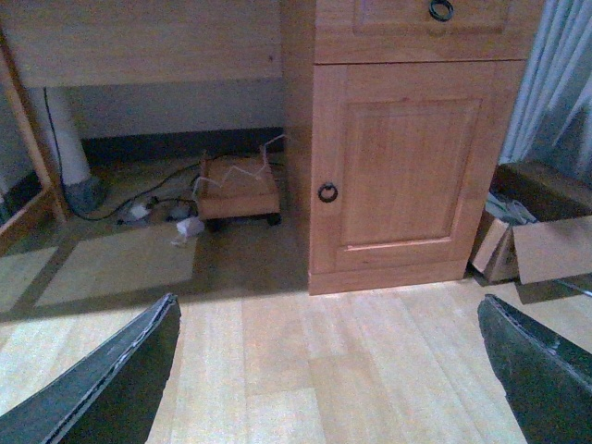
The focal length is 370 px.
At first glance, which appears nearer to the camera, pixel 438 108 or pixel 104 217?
pixel 438 108

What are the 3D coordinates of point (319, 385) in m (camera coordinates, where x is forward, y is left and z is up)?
(0.705, -0.045, -0.305)

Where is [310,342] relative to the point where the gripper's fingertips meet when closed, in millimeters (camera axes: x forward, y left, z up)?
(700, -23, -230)

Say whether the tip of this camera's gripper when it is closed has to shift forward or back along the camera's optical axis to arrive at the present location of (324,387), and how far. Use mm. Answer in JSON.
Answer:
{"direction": "forward", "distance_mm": 601}

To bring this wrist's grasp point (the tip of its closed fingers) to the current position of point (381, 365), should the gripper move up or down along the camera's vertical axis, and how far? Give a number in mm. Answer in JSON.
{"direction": "down", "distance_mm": 259}

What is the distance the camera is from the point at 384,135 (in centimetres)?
74.1

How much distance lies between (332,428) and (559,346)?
64.4 centimetres

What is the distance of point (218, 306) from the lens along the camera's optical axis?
0.904 metres

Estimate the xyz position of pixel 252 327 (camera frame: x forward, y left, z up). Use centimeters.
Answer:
(84.2, 10.1, -23.2)

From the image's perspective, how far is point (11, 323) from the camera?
859mm

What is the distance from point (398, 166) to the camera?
2.542 ft

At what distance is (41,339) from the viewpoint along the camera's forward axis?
808 mm

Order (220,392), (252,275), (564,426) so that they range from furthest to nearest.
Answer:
(252,275) → (220,392) → (564,426)

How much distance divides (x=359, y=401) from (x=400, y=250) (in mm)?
341

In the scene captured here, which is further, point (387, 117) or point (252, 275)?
point (252, 275)

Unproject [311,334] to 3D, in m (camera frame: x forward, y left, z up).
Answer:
(0.822, -0.033, -0.241)

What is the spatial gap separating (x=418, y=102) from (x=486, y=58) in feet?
0.470

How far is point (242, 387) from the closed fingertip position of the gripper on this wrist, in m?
0.677

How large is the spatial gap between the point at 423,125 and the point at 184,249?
771 millimetres

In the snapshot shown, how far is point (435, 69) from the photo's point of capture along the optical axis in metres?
0.687

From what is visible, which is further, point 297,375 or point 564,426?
point 297,375

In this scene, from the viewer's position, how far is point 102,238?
47.44 inches

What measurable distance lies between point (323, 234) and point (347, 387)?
1.018ft

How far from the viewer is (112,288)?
0.975 m

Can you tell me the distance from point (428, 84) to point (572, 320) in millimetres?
589

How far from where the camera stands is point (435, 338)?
2.638 feet

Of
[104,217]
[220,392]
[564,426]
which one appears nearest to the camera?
[564,426]
